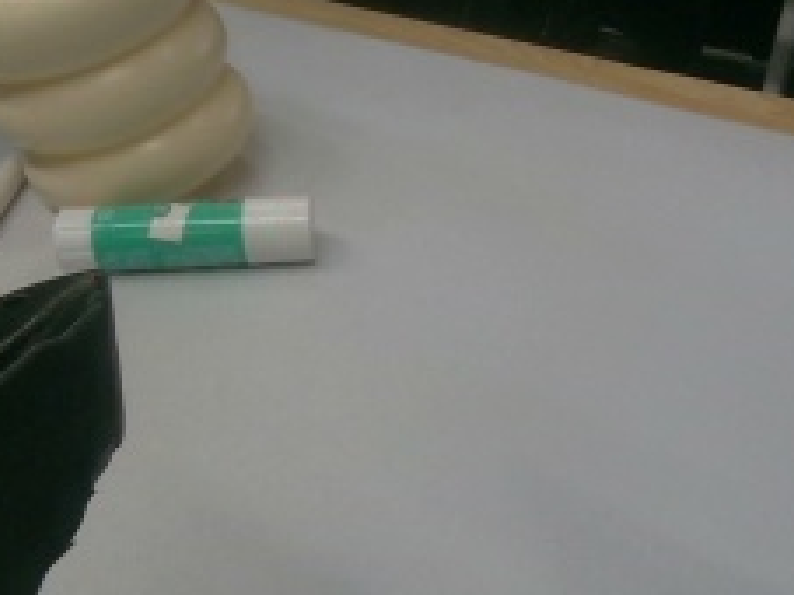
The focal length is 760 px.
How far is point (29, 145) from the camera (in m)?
0.293
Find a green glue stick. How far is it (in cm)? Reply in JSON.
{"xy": [208, 232], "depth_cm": 28.5}
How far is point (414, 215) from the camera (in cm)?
32.8
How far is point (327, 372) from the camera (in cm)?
25.0
